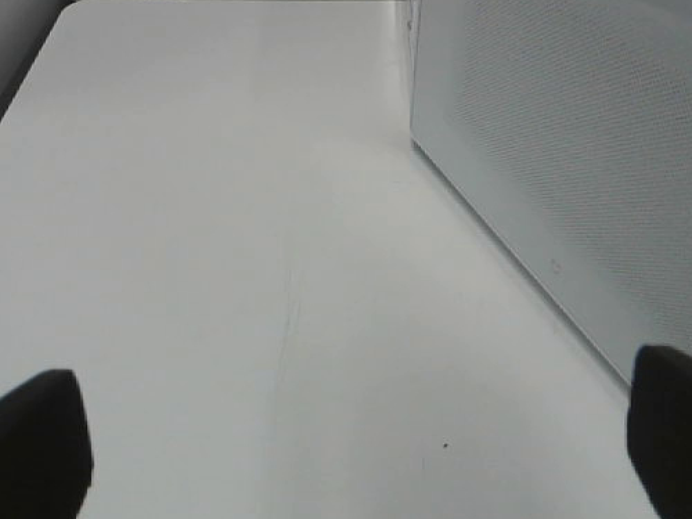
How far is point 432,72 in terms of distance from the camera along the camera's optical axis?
462 millimetres

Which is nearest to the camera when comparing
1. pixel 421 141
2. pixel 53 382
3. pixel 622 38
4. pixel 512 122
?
pixel 53 382

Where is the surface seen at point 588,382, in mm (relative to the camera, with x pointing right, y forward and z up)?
(141, 396, -71)

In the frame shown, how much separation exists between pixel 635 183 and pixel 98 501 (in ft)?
1.026

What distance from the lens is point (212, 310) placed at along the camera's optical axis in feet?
1.436

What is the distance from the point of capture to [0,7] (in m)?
0.624

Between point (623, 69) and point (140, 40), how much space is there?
47.7 centimetres

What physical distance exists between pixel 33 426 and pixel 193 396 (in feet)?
0.991

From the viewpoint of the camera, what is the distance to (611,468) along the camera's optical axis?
0.363 meters

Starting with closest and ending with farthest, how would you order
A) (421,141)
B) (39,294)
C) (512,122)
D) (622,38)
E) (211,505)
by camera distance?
1. (622,38)
2. (211,505)
3. (512,122)
4. (39,294)
5. (421,141)

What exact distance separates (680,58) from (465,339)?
20.3 centimetres

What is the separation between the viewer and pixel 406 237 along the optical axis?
47.4 cm

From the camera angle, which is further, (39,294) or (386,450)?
(39,294)

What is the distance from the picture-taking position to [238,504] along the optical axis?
1.171 ft

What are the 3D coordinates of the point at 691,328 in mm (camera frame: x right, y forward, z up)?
(166, 327, -33)

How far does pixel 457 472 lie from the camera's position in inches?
14.33

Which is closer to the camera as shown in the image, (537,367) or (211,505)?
(211,505)

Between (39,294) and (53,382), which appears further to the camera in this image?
(39,294)

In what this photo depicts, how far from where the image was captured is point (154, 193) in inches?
20.08

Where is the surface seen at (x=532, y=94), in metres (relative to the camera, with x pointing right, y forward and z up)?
(0.103, 0.373, 0.091)

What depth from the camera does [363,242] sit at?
471mm

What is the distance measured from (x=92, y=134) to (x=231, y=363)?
0.256 m

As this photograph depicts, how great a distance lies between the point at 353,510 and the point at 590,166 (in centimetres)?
21.4
